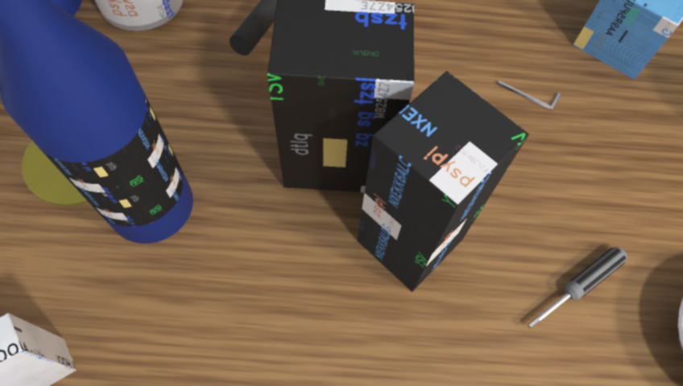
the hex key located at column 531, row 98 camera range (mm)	569
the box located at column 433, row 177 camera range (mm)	326
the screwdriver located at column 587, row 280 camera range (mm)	478
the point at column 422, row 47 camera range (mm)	597
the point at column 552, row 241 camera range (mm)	508
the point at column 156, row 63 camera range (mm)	578
